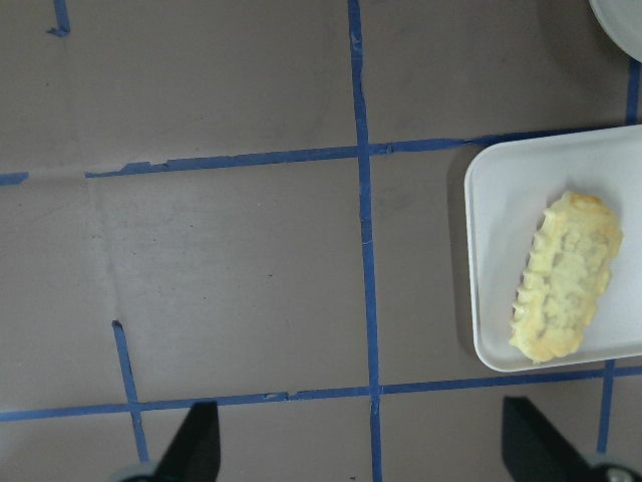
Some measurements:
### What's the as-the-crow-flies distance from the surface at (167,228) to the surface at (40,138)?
13.2 centimetres

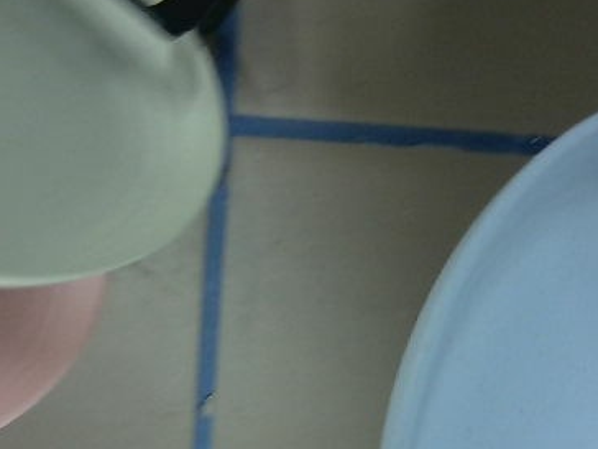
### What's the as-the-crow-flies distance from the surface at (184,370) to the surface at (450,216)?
16.4 centimetres

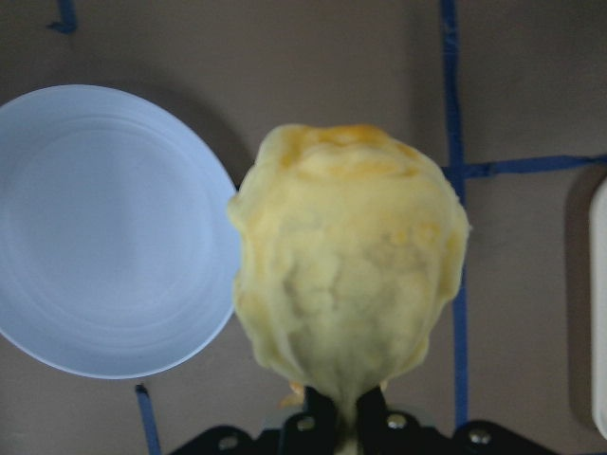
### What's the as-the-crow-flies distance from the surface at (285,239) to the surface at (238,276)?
2.4 centimetres

